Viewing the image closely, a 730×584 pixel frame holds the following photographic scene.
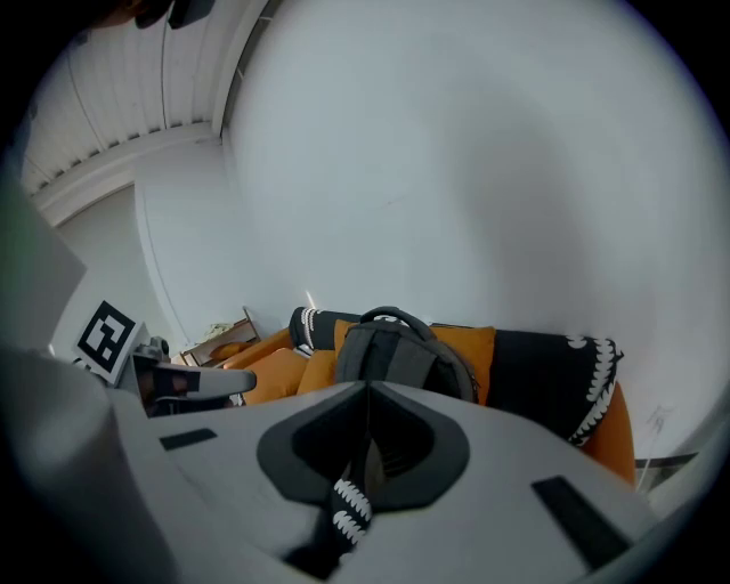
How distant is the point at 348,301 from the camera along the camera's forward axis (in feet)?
2.394

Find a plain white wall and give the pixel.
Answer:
(456,149)

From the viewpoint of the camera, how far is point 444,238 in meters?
0.384

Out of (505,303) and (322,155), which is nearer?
(505,303)

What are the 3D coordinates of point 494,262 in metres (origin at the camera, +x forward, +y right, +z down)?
(0.324, 0.280, -0.069)

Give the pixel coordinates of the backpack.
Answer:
(394,348)

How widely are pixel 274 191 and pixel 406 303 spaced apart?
3.142 feet

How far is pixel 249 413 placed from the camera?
0.179ft

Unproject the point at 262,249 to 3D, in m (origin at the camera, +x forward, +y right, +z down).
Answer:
(1.212, -0.813, -0.355)

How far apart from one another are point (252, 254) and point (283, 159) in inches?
41.03

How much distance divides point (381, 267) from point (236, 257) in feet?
4.903

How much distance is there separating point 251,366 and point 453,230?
1213 mm

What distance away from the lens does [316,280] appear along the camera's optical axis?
83.4 centimetres

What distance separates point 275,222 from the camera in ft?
3.066

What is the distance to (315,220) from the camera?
68.5 cm

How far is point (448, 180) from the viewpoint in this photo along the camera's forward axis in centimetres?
32.1

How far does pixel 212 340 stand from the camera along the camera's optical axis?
1128 mm

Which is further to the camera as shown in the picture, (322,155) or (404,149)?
(322,155)

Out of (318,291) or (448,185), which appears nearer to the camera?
(448,185)
